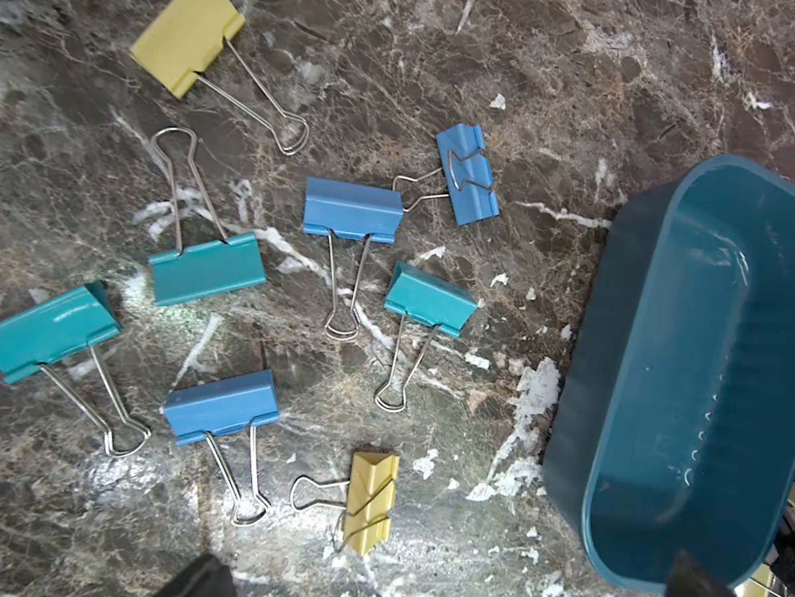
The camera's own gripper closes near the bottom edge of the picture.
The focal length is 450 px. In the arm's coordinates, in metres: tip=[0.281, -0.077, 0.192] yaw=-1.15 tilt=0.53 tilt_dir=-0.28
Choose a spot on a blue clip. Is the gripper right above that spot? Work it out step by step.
Blue clip: pixel (461, 145)
Going straight down, the gripper lands at: (334, 396)
Gap right in the picture ≈ 0.069 m
Gap up in the picture ≈ 0.133 m
Picture right, in the arm's axes = (cos(yaw), sin(yaw)) = (cos(-1.15), sin(-1.15)) = (0.408, -0.913)
Picture up, in the arm's axes = (-sin(yaw), cos(yaw)) = (0.913, 0.408)
Move = gap right * picture right + gap up * picture up = 0.069 * (0.408, -0.913) + 0.133 * (0.913, 0.408) = (0.150, -0.009) m
Target = tip + move = (0.281, -0.077) + (0.150, -0.009) = (0.431, -0.086) m
Length of the move = sqrt(0.150^2 + (-0.009)^2) = 0.150 m
Lined up (within 0.02 m)? 0.150 >= 0.02, so no
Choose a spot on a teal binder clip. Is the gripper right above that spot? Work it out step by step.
Teal binder clip: pixel (215, 267)
Going straight down, the gripper lands at: (334, 396)
Gap right in the picture ≈ -0.057 m
Gap up in the picture ≈ 0.067 m
Picture right, in the arm's axes = (cos(yaw), sin(yaw)) = (cos(-1.15), sin(-1.15)) = (0.408, -0.913)
Picture up, in the arm's axes = (-sin(yaw), cos(yaw)) = (0.913, 0.408)
Move = gap right * picture right + gap up * picture up = -0.057 * (0.408, -0.913) + 0.067 * (0.913, 0.408) = (0.038, 0.079) m
Target = tip + move = (0.281, -0.077) + (0.038, 0.079) = (0.319, 0.002) m
Length of the move = sqrt(0.038^2 + 0.079^2) = 0.088 m
Lined up (within 0.02 m)? 0.088 >= 0.02, so no
